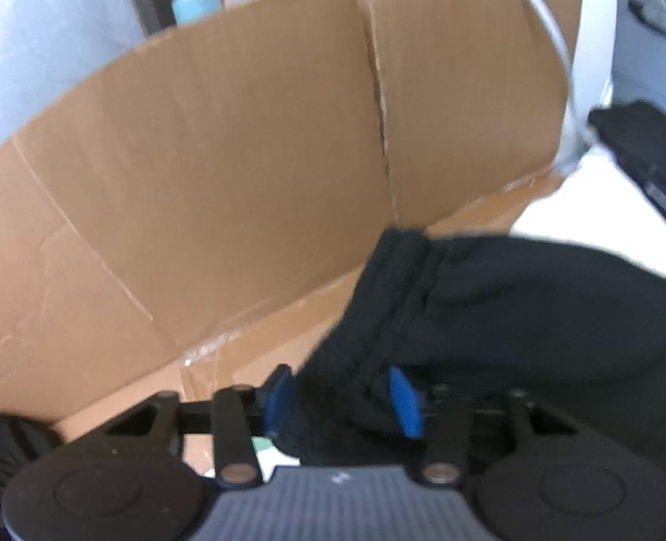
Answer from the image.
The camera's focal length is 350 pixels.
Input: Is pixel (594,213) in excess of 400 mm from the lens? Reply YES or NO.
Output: NO
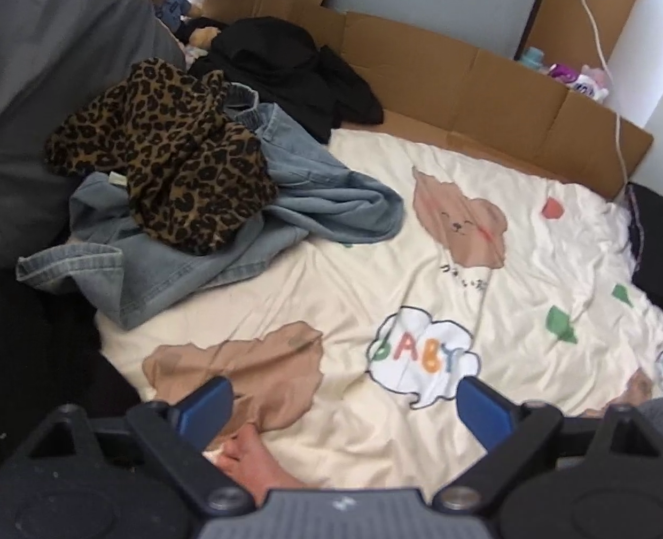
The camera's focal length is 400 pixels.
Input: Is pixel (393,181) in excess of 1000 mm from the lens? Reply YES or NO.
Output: NO
